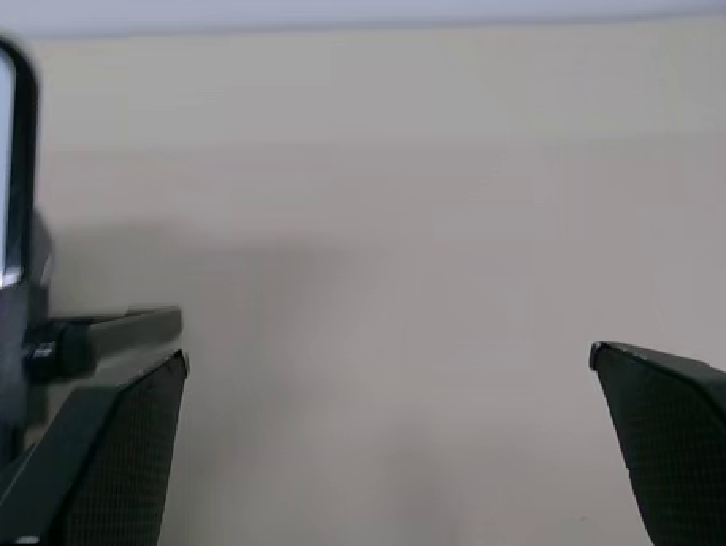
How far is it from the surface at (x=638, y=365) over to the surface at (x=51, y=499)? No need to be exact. 8 centimetres
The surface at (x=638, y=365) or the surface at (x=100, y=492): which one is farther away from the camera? the surface at (x=638, y=365)
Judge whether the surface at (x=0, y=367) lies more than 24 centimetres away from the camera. no
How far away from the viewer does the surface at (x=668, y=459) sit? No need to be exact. 8 centimetres
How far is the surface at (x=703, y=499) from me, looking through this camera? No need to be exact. 7 centimetres
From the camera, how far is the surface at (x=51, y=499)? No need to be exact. 6 centimetres
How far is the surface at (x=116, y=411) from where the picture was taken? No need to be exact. 7 centimetres
